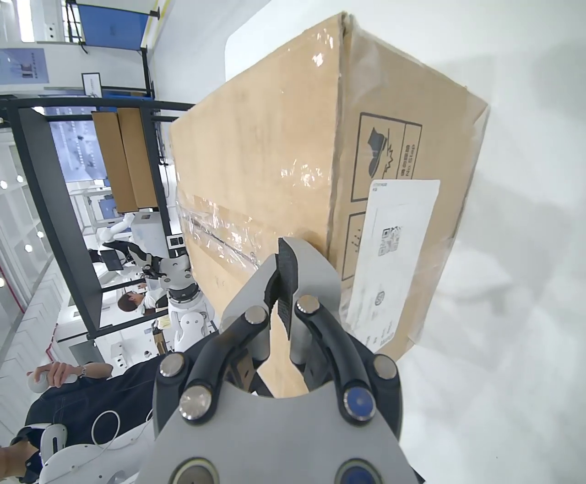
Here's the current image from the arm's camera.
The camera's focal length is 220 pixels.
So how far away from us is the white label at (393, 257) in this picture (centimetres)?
14.6 cm.
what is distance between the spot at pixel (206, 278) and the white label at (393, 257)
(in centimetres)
25.1 cm.
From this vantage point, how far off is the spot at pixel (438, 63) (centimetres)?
16.8 cm.
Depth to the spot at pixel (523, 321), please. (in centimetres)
16.3 cm.
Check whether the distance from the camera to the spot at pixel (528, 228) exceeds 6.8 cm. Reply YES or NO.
YES.
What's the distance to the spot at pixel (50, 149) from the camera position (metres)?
0.675 m.
